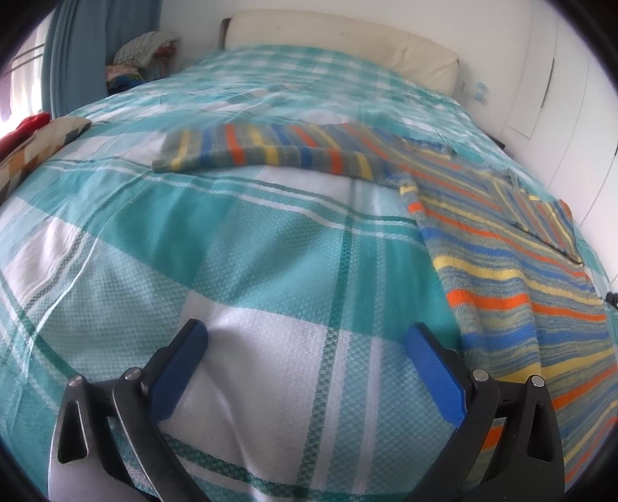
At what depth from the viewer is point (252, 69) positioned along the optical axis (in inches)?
36.13

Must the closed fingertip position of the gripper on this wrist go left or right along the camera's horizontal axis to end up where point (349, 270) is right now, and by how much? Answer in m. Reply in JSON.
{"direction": "right", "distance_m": 0.022}

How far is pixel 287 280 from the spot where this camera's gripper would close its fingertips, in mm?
34

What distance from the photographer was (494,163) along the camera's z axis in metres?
0.35

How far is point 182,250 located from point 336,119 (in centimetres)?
29.2

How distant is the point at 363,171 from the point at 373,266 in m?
0.11

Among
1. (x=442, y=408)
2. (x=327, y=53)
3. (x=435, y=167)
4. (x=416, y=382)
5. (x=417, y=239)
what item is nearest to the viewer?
(x=442, y=408)

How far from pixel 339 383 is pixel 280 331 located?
3.1 cm

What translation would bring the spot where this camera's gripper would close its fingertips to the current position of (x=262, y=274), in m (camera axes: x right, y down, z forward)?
(-0.020, -0.026, -0.024)

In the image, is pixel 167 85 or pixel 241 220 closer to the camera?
pixel 241 220

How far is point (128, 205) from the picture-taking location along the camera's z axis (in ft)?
0.41

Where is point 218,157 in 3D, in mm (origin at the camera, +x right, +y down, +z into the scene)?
(-73, -80, 176)

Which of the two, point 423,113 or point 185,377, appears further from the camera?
point 423,113

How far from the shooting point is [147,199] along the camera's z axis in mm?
131

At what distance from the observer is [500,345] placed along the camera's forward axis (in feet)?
0.30

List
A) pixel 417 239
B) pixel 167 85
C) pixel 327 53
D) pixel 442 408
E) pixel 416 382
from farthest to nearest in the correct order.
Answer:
pixel 327 53
pixel 167 85
pixel 417 239
pixel 416 382
pixel 442 408

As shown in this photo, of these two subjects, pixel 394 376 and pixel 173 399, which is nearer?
pixel 173 399

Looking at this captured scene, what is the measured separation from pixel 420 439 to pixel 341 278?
82 millimetres

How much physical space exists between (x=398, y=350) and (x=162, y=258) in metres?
0.12

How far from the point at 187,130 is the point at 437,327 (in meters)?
0.30

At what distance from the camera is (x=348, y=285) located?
0.11 metres

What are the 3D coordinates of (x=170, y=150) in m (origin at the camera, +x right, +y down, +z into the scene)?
(-0.130, -0.100, 0.186)

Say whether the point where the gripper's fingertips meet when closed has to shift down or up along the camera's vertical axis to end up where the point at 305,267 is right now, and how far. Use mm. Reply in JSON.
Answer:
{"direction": "up", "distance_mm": 29}

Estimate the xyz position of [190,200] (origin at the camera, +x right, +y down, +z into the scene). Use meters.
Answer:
(-0.074, -0.035, 0.136)

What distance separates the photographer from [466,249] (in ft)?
0.47

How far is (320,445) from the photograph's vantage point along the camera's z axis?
0.200 feet

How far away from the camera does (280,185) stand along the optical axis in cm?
16.2
